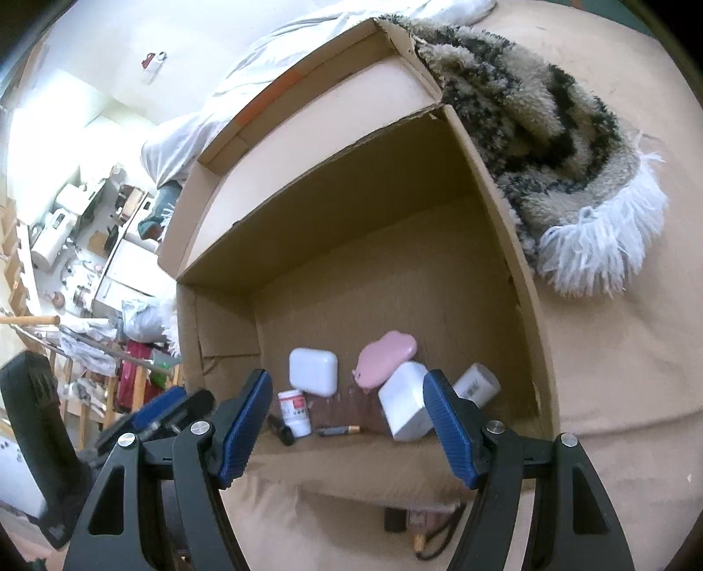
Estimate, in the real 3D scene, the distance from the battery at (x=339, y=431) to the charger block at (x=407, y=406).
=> Estimated: 0.089 metres.
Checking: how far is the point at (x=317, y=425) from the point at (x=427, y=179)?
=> Approximately 0.235 metres.
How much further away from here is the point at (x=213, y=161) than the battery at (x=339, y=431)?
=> Around 0.069 metres, I think.
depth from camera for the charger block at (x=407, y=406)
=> 0.166 metres, roughly.
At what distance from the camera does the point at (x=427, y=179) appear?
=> 0.165 metres from the camera.
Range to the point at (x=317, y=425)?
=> Depth: 0.245 metres.
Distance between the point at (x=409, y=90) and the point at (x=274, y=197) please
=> About 0.108 metres apart.
